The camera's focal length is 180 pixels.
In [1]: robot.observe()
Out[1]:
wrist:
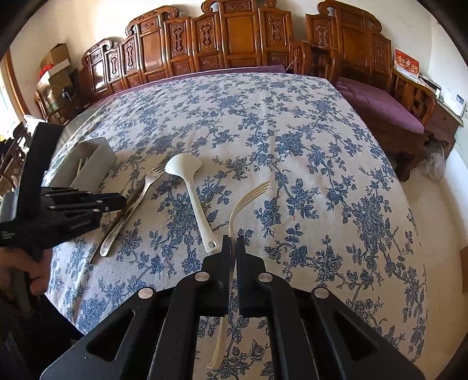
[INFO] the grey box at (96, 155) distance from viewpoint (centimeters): 25.1
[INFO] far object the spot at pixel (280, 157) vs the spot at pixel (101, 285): spot at pixel (280, 157)
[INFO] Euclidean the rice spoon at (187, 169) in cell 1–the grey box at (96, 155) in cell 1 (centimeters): 19.0
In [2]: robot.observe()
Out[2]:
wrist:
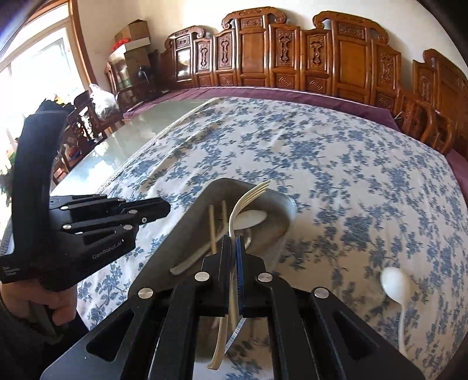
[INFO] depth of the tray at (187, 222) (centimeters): 22.3
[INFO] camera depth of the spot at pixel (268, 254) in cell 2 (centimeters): 22.0
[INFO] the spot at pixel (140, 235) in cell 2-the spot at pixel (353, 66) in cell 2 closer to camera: spot at pixel (140, 235) in cell 2
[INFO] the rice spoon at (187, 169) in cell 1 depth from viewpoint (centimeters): 23.3
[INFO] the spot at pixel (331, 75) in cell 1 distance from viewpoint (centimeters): 54.5
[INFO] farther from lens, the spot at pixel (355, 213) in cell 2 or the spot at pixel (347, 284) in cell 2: spot at pixel (355, 213) in cell 2
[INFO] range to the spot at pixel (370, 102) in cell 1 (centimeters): 56.0
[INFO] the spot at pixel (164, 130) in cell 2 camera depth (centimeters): 52.8
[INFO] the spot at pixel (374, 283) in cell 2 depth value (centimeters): 16.1
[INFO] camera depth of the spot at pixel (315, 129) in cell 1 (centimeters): 29.6
